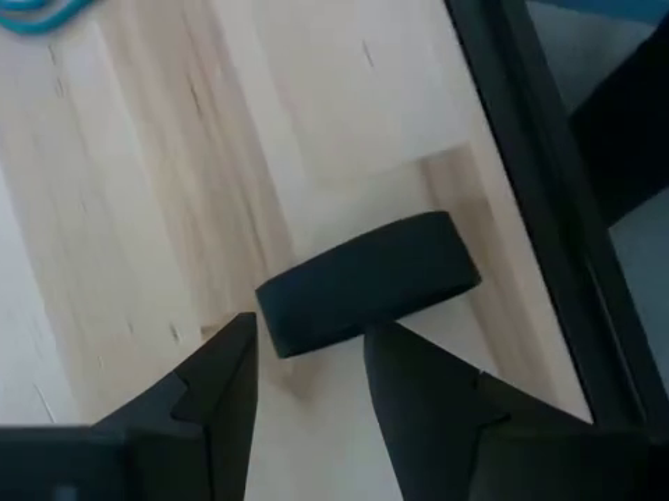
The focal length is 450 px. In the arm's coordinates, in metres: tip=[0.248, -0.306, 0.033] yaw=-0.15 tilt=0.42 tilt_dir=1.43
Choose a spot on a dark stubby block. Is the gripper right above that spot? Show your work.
Dark stubby block: at (365, 283)
Going straight down, the gripper lands at: (311, 331)
Error right in the picture ~ 0.013 m
Error up in the picture ~ 0.012 m
Picture right, in the arm's axes = (cos(yaw), sin(yaw)) = (cos(-0.15), sin(-0.15)) = (0.989, -0.149)
Picture up, in the arm's axes = (-sin(yaw), cos(yaw)) = (0.149, 0.989)
Move = error right * picture right + error up * picture up = 0.013 * (0.989, -0.149) + 0.012 * (0.149, 0.989) = (0.015, 0.010) m
Goal = tip + move = (0.248, -0.306) + (0.015, 0.010) = (0.263, -0.296) m
Distance to move = sqrt(0.015**2 + 0.010**2) = 0.018 m
Lined up (within 0.02 m)? 0.018 < 0.02, so yes
